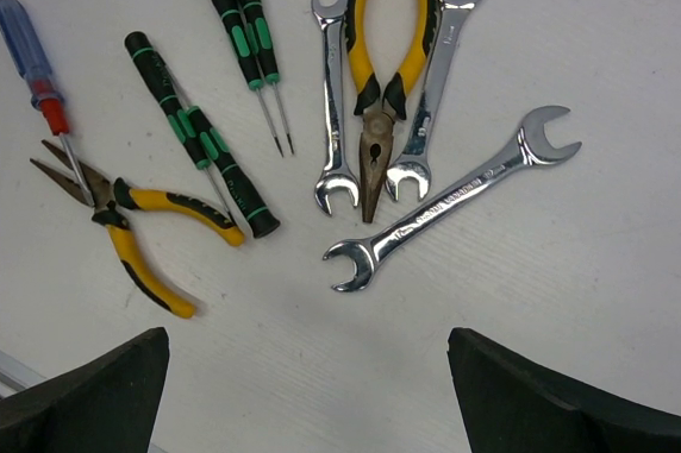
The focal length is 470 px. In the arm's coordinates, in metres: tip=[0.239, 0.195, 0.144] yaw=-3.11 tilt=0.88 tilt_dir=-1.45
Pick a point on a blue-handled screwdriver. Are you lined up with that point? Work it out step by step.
Blue-handled screwdriver: at (13, 20)
Going straight down, the gripper lands at: (334, 312)
Offset right in the image ≈ -0.213 m
Offset up in the image ≈ 0.197 m
Image right, in the arm's axes = (cos(yaw), sin(yaw)) = (cos(-3.11), sin(-3.11)) = (-1.000, -0.032)
Image up, in the arm's axes = (-sin(yaw), cos(yaw)) = (0.032, -1.000)
Move = offset right × image right + offset up × image up = -0.213 × (-1.000, -0.032) + 0.197 × (0.032, -1.000) = (0.219, -0.190) m
Target = tip + move = (0.239, 0.195) + (0.219, -0.190) = (0.458, 0.005) m
Length of the move = √(0.219² + (-0.190)²) = 0.290 m
Lined up (within 0.02 m)? 0.290 ≥ 0.02, so no
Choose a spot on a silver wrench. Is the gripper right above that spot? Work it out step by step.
Silver wrench: at (336, 178)
Going straight down, the gripper lands at: (334, 312)
Offset right in the image ≈ 0.002 m
Offset up in the image ≈ 0.086 m
Image right, in the arm's axes = (cos(yaw), sin(yaw)) = (cos(-3.11), sin(-3.11)) = (-1.000, -0.032)
Image up, in the arm's axes = (-sin(yaw), cos(yaw)) = (0.032, -1.000)
Move = offset right × image right + offset up × image up = 0.002 × (-1.000, -0.032) + 0.086 × (0.032, -1.000) = (0.001, -0.086) m
Target = tip + move = (0.239, 0.195) + (0.001, -0.086) = (0.240, 0.109) m
Length of the move = √(0.001² + (-0.086)²) = 0.086 m
Lined up (within 0.02 m)? 0.086 ≥ 0.02, so no
